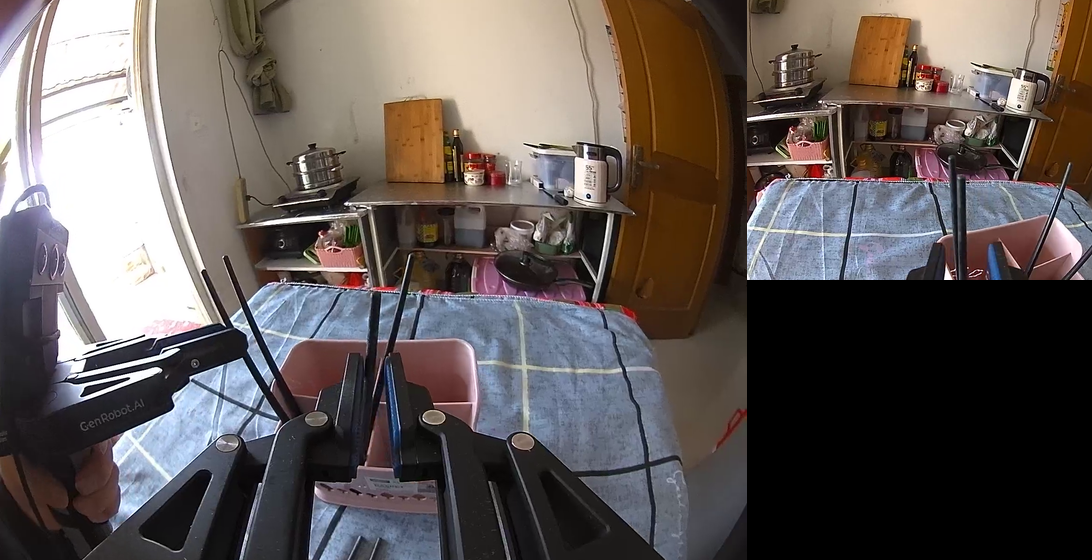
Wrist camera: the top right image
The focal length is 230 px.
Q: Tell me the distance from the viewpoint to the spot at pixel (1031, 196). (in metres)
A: 0.48m
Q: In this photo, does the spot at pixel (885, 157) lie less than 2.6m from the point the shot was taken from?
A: Yes
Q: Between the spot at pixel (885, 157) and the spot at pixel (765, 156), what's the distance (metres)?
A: 0.80m
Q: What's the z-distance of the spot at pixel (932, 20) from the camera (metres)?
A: 1.33m
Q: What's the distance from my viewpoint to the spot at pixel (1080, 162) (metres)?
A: 1.43m
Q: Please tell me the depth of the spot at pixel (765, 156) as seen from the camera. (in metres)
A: 1.10m
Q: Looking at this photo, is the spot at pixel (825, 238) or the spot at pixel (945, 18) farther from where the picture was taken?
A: The spot at pixel (945, 18)
